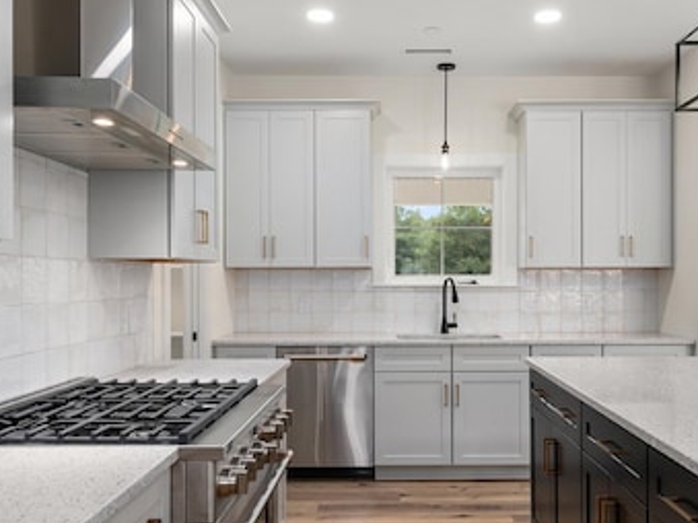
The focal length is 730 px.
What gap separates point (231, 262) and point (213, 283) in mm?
269

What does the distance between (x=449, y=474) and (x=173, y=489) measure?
3186 mm

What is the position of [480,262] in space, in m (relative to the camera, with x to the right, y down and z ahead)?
(0.96, 0.01, 5.24)

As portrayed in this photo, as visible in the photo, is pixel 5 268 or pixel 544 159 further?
pixel 544 159

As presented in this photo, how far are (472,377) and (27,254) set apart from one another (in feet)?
9.48

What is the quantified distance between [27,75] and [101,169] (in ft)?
2.79

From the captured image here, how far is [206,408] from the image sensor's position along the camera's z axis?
2.07m

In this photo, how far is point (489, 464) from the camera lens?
14.8 ft

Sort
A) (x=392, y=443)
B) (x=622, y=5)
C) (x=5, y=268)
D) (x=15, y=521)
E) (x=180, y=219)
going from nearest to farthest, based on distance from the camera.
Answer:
1. (x=15, y=521)
2. (x=5, y=268)
3. (x=180, y=219)
4. (x=622, y=5)
5. (x=392, y=443)

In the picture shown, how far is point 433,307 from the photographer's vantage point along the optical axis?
517 centimetres

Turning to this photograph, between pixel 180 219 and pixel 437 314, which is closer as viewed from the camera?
pixel 180 219

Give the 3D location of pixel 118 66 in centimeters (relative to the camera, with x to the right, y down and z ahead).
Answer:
(-68, -57, 225)

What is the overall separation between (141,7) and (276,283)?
2.73 metres

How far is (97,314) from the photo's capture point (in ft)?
9.52

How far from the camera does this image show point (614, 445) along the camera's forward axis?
2.06m

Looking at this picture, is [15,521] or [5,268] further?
[5,268]

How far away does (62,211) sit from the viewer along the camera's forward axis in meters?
2.65

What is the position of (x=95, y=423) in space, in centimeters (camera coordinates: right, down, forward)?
(-63, 41, 188)

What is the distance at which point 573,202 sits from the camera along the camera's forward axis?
4772mm

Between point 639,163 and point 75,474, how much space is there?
4.24m

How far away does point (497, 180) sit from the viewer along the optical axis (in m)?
5.24

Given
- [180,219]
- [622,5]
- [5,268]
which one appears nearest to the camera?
[5,268]

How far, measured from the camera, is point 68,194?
8.86 ft
